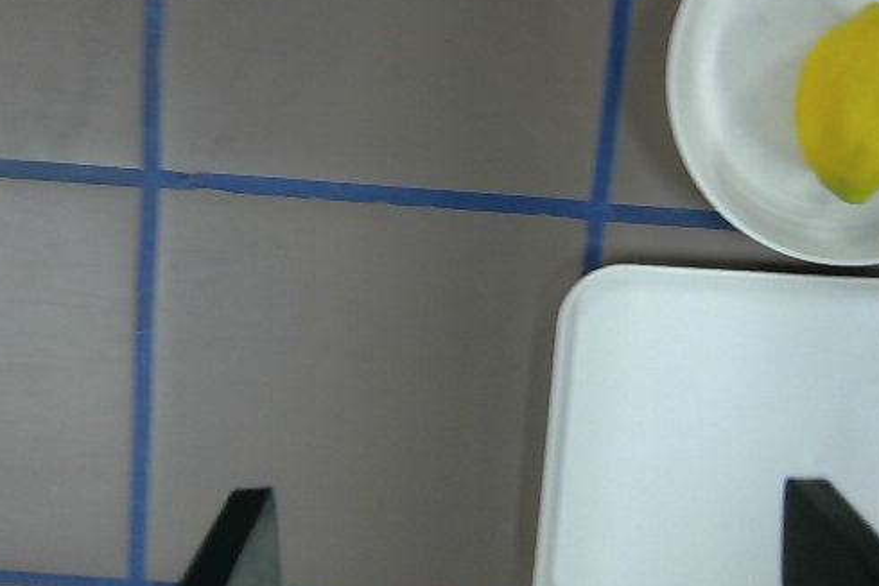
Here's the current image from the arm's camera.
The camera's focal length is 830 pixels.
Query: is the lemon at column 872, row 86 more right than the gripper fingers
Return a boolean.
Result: true
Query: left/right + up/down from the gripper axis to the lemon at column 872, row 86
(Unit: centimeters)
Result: Move the gripper 17.0 cm to the right and 8.8 cm up.
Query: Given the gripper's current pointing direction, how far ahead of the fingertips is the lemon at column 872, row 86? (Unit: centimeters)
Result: Something like 22.6 cm.
